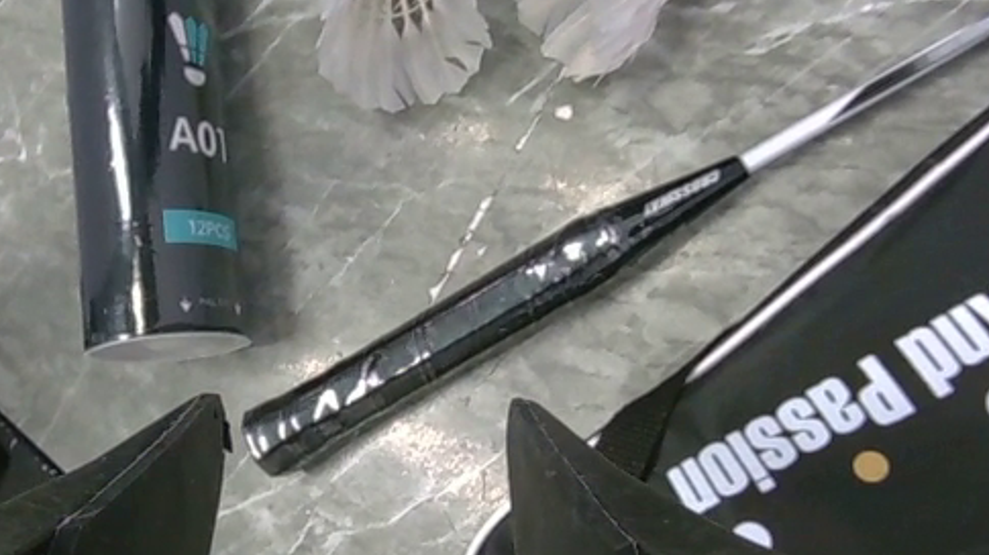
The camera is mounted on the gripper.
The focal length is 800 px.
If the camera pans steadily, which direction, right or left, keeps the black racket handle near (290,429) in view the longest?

left

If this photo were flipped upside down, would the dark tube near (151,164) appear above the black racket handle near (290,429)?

no

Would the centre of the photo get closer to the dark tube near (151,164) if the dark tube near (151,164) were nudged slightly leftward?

no

